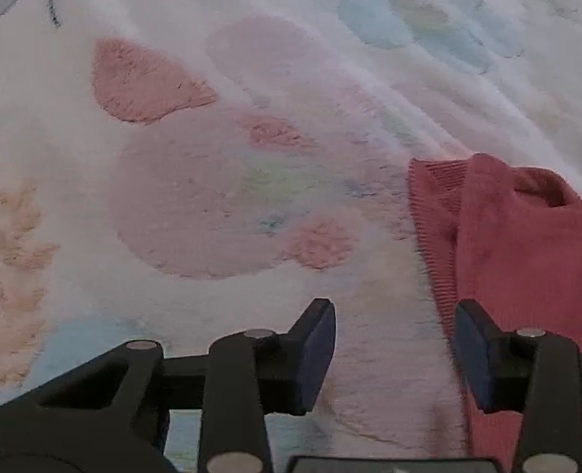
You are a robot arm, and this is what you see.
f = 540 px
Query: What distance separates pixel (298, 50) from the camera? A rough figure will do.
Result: 32 centimetres
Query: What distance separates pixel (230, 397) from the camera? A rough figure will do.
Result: 8 centimetres
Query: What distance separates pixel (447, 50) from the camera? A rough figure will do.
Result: 36 centimetres
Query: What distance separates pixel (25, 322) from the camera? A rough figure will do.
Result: 20 centimetres
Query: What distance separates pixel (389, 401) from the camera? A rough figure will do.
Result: 20 centimetres
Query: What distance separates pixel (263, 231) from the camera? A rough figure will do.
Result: 24 centimetres
